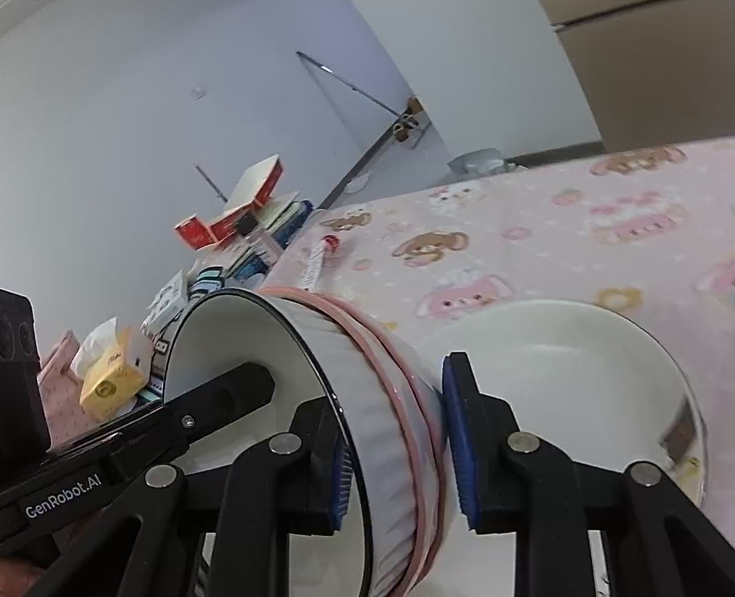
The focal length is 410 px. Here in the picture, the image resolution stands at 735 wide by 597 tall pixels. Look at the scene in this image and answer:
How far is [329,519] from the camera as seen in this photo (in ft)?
0.224

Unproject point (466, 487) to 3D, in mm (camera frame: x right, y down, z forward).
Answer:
(19, 39, 75)

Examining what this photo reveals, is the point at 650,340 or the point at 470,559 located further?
the point at 470,559

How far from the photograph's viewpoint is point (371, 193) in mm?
2738

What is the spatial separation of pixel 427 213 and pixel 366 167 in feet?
9.386

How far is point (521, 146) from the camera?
176.7 cm

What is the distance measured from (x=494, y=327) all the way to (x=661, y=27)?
3.232 ft

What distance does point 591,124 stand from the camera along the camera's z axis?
1462mm

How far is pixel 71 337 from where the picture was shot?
58.0cm

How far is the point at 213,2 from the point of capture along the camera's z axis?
2.211 metres

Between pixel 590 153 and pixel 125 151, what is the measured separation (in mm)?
2514

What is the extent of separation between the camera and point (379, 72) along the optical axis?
125.76 inches

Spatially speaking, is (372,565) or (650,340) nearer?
(372,565)

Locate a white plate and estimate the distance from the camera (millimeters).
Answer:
(571, 340), 218 millimeters

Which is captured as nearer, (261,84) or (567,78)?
(567,78)

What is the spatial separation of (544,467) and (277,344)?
0.364ft

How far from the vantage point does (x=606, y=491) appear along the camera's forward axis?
6.6cm

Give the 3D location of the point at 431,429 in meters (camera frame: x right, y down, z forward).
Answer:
(0.016, 0.033, 0.100)
